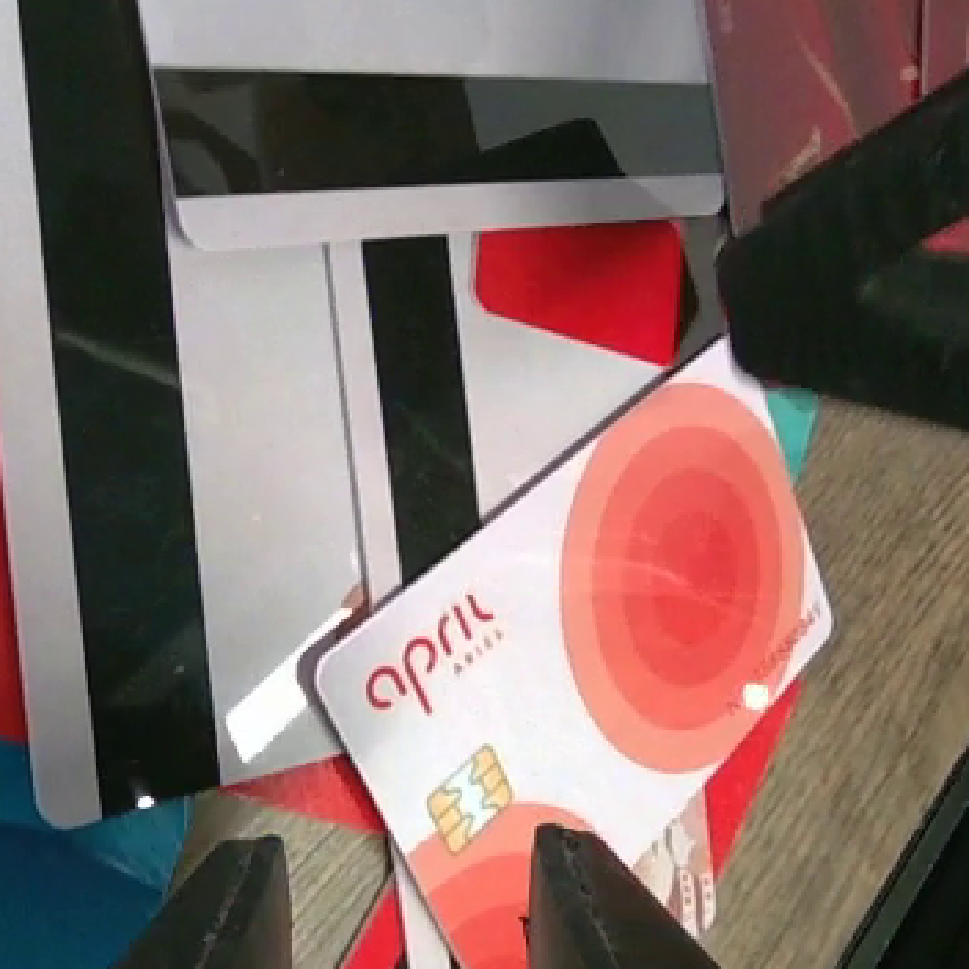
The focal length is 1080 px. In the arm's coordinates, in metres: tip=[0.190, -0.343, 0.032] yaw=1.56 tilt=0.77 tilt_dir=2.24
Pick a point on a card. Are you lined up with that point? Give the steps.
Card: pixel (422, 37)
Spot straight below the gripper: (270, 837)
Offset right in the picture ≈ 0.019 m
Offset up in the picture ≈ 0.089 m
Picture right, in the arm's axes = (cos(yaw), sin(yaw)) = (cos(1.56), sin(1.56)) = (0.011, 1.000)
Picture up, in the arm's axes = (-sin(yaw), cos(yaw)) = (-1.000, 0.011)
Move = offset right × picture right + offset up × picture up = 0.019 × (0.011, 1.000) + 0.089 × (-1.000, 0.011) = (-0.089, 0.020) m
Target = tip + move = (0.190, -0.343) + (-0.089, 0.020) = (0.101, -0.323) m
Distance to move = √((-0.089)² + 0.020²) = 0.091 m
Lined up (within 0.02 m)? 0.091 ≥ 0.02, so no
